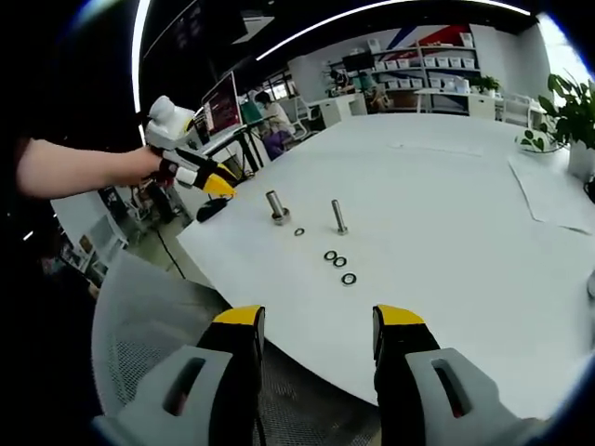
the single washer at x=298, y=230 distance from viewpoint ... 0.351 meters.
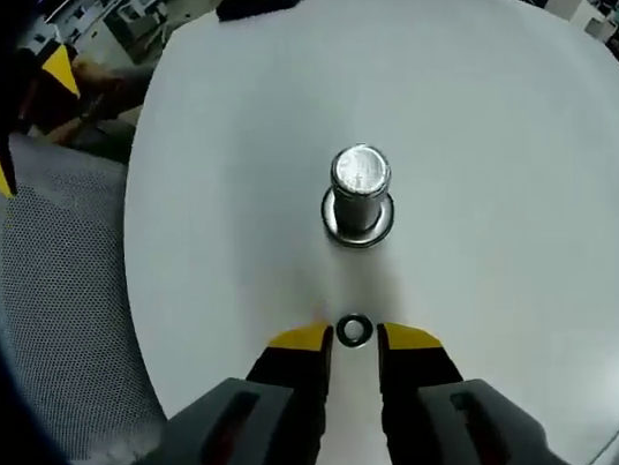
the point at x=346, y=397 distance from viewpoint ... 0.117 meters.
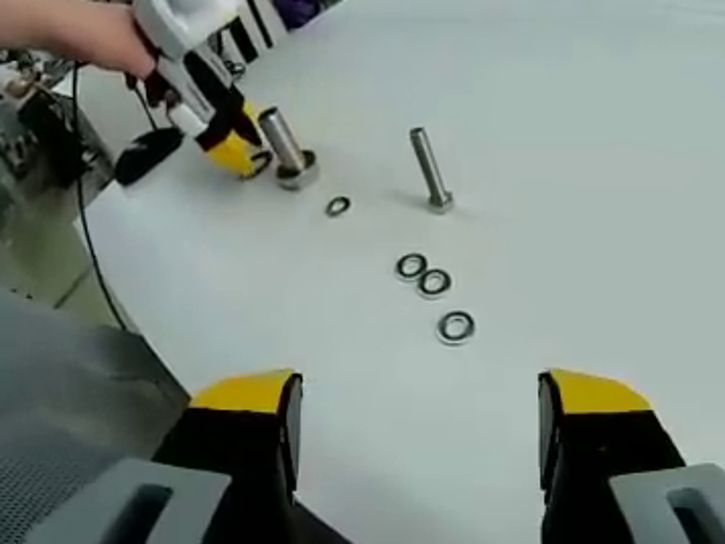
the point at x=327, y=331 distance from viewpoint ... 0.247 meters.
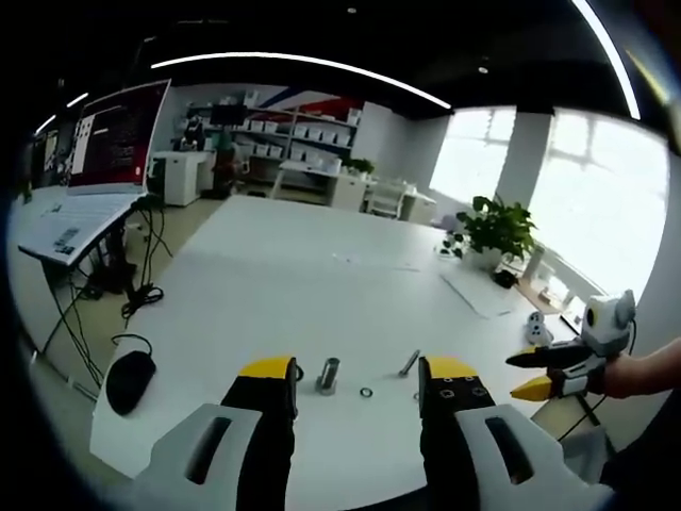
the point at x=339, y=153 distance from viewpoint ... 5.053 meters.
